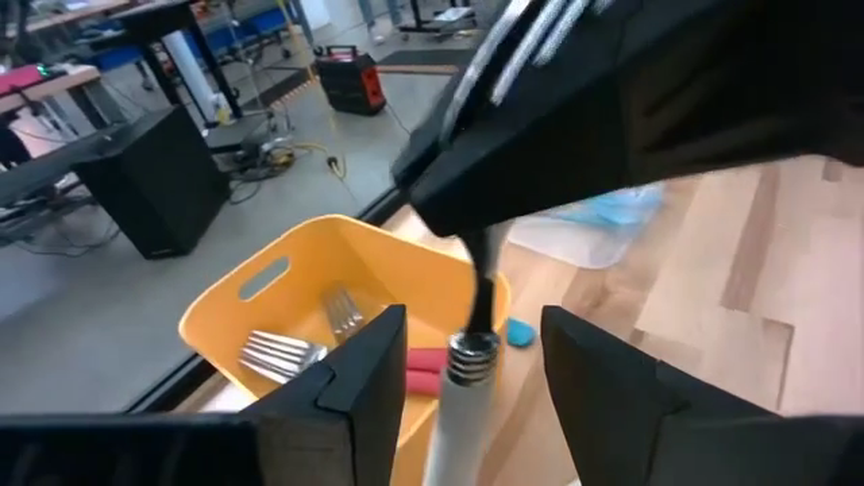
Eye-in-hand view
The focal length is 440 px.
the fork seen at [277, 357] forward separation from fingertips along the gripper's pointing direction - 18.2 cm.
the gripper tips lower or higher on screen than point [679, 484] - Higher.
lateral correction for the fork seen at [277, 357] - Left.
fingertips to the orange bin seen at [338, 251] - 27.2 cm.
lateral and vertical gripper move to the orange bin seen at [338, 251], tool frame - Left: 9.3 cm; down: 7.3 cm.
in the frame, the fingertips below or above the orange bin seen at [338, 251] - Below.
